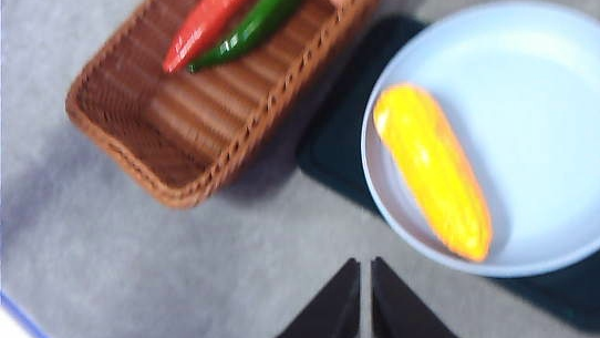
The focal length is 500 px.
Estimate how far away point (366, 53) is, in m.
0.435
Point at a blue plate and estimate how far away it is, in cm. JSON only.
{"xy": [554, 100], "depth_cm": 36.6}
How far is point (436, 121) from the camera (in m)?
0.352
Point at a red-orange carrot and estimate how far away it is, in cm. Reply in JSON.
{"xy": [216, 4], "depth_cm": 45.4}
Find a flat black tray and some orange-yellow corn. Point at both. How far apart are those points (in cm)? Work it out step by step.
Flat black tray: at (333, 149), depth ≈ 40.8 cm
Orange-yellow corn: at (432, 169), depth ≈ 33.7 cm
Offset in the image plane ≈ 7.2 cm
Depth offset = 40.8 − 33.7 = 7.1 cm
Total distance = √(offset in the image plane² + depth offset²) = √(7.2² + 7.1²) = 10.1 cm
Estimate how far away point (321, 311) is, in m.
0.091
